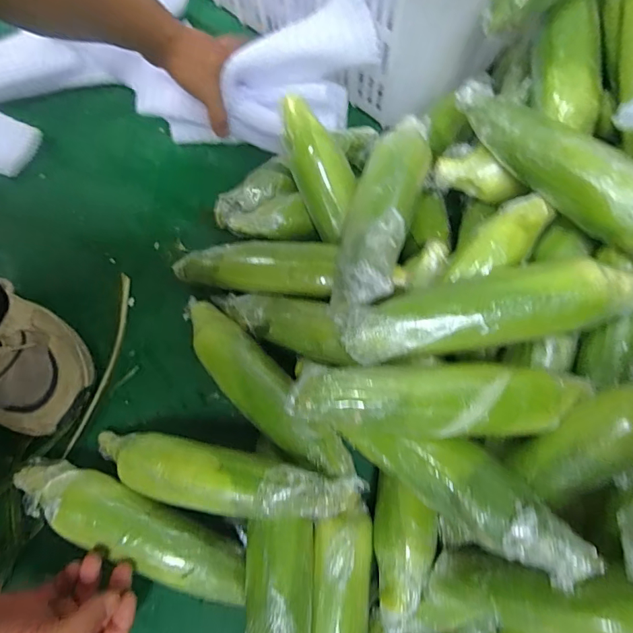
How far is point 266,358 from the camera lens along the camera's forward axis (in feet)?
1.399

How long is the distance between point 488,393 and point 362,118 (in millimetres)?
441

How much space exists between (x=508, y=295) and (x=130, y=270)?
1.341 feet

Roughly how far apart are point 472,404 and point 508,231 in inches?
6.17

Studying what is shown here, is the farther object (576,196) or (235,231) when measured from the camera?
(235,231)

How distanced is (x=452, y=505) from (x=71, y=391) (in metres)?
0.355

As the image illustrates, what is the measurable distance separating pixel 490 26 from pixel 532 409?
0.345m

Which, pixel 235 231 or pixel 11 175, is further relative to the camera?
pixel 11 175

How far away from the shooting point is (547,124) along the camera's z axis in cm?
36.8

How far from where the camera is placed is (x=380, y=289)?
35.8 centimetres

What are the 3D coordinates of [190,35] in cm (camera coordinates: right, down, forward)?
(-13.2, -29.6, 46.6)

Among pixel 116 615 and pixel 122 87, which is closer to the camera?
pixel 116 615

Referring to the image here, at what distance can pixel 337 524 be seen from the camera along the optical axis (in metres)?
0.387

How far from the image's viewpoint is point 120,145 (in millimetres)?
578

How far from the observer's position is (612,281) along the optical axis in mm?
317

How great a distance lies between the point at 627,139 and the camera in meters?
0.361

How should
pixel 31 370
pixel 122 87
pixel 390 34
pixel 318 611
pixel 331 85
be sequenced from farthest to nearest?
1. pixel 122 87
2. pixel 331 85
3. pixel 390 34
4. pixel 31 370
5. pixel 318 611

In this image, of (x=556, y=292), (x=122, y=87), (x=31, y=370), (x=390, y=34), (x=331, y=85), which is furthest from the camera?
(x=122, y=87)

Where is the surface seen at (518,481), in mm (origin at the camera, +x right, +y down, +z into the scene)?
(144, 118, 317)

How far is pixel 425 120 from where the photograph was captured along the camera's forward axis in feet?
1.522

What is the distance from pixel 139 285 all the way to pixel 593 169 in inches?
17.98

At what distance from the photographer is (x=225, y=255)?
0.466 m

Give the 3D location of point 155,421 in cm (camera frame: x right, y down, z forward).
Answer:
(-16.6, 10.9, 45.9)
